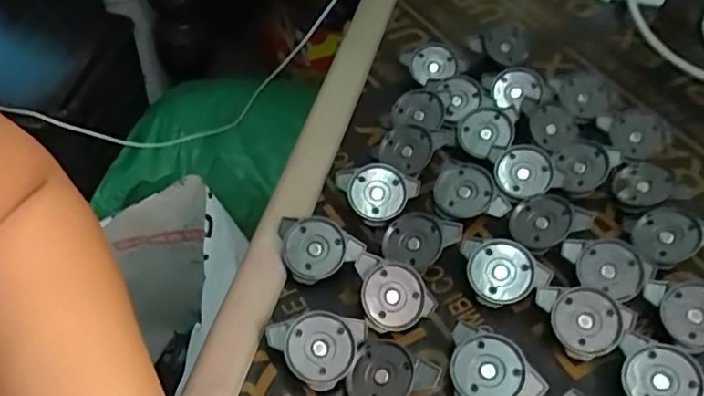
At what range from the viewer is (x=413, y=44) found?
0.61 meters

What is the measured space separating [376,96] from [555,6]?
0.837 ft

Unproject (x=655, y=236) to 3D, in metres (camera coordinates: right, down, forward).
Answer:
(0.211, 0.028, 0.432)

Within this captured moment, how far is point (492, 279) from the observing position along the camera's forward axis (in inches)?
15.90

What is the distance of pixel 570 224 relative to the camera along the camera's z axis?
42.4 centimetres

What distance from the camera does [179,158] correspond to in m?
1.16

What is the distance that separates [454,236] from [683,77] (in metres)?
0.32

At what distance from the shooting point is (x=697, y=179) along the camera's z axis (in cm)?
50.6

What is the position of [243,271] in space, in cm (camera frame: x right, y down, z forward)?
(-7.3, 4.9, 39.4)

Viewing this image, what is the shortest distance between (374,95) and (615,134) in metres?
0.20

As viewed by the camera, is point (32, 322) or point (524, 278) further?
point (524, 278)

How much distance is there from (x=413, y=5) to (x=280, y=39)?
0.82m

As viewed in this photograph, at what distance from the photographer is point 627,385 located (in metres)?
0.36

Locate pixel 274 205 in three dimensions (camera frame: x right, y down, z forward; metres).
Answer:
(-0.056, 0.006, 0.424)

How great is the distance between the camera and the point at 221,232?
596mm

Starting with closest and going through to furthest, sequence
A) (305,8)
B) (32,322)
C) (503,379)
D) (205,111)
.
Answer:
(32,322)
(503,379)
(205,111)
(305,8)

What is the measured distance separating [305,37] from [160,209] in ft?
2.70

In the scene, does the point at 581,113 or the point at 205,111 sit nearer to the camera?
the point at 581,113

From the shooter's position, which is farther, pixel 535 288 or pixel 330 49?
pixel 330 49

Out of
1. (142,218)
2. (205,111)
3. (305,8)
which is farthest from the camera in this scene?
(305,8)

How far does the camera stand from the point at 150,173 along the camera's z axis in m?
1.15

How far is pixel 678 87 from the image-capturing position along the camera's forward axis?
0.58 meters

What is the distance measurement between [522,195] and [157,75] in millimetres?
1240
